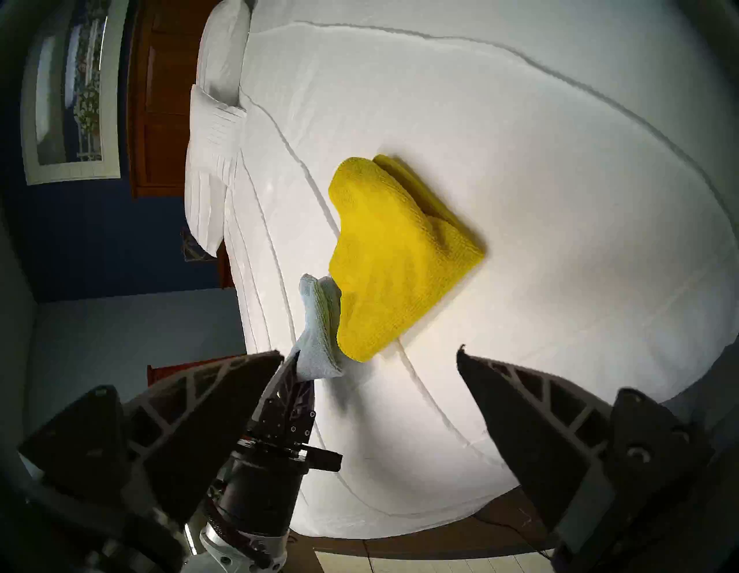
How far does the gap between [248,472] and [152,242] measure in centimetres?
256.3

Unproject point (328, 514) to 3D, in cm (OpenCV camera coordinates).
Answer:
(-6.1, 38.5, 41.4)

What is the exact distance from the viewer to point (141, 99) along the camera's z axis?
4.529ft

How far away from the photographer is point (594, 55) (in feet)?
0.35

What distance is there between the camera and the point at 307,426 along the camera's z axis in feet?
0.88

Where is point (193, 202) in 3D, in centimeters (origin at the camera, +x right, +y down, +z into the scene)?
(-88.2, -40.4, 136.2)

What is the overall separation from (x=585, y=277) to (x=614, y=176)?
0.05m

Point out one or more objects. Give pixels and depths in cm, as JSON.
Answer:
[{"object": "blue towel", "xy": [319, 331], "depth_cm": 27.7}]

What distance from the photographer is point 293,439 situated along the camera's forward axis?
0.26m

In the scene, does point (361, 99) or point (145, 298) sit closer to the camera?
point (361, 99)

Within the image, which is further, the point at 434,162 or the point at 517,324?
the point at 434,162

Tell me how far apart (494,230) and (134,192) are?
2356 mm

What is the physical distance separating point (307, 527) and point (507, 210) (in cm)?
72.6

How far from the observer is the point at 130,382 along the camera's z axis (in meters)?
1.86

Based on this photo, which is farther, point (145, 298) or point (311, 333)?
point (145, 298)

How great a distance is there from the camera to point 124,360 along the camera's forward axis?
1957 mm

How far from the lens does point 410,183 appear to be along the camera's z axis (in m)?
0.21

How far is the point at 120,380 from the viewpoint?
1.84 m
